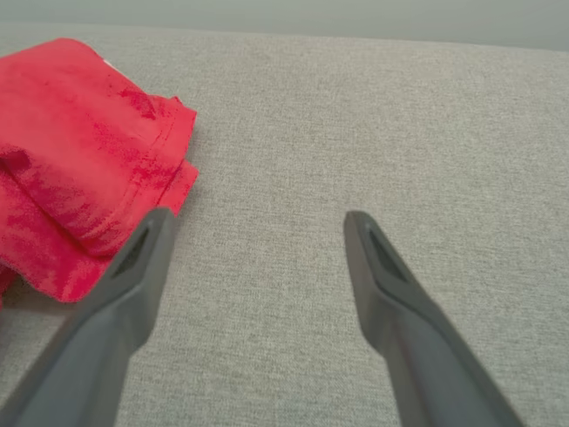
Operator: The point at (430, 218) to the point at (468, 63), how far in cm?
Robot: I'd say 20.2 centimetres.
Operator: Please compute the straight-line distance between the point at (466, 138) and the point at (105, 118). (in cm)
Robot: About 23.6 centimetres, straight-line.
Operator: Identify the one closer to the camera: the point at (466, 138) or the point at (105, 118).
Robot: I'd say the point at (105, 118).
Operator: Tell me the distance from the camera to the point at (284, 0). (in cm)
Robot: Approximately 57.5 centimetres.
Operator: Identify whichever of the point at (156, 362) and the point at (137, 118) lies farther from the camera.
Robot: It's the point at (137, 118).
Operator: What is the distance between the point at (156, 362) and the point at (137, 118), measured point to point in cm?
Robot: approx 13.5 centimetres
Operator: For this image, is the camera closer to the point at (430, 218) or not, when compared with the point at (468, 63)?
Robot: yep
